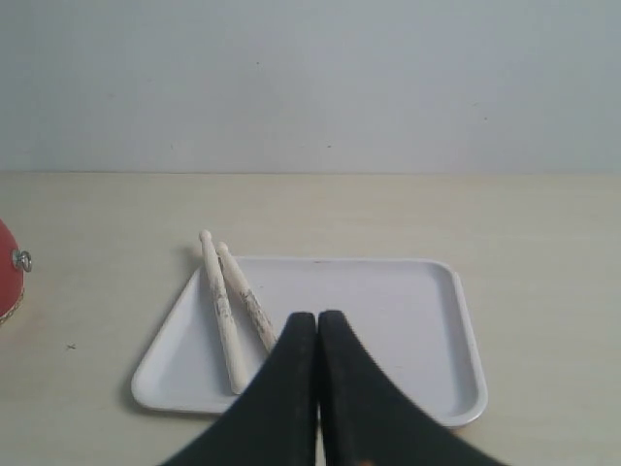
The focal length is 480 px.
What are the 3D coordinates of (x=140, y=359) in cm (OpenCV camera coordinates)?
(-14.0, 12.1, 39.9)

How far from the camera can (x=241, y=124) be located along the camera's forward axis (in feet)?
2.327

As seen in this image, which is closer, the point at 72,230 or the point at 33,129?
the point at 72,230

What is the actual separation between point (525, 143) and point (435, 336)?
1.193 feet

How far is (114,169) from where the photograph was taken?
798 millimetres

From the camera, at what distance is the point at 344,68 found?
0.636 metres

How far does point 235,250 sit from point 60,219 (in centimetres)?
27.3

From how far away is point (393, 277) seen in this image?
47.5cm

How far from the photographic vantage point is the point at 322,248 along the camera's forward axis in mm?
539

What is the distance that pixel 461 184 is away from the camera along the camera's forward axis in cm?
66.2

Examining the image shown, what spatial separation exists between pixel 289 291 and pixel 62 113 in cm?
52.6

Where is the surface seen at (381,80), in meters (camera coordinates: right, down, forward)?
(0.097, -0.177, 0.634)

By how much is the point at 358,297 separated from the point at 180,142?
0.428m

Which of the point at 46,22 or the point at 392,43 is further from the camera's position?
the point at 46,22

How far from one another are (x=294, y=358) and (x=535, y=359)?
0.344 metres

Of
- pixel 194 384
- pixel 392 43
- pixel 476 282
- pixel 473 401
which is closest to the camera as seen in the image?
pixel 473 401

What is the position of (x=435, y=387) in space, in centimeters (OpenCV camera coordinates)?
(9.3, 12.8, 35.4)

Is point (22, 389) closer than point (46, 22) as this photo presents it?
Yes

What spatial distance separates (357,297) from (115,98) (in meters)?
0.503

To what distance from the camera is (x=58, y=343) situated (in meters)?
0.424

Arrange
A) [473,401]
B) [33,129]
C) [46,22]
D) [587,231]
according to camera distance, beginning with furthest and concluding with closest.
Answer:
[33,129], [46,22], [587,231], [473,401]

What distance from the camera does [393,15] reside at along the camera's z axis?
58.9cm

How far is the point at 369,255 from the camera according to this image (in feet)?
1.699
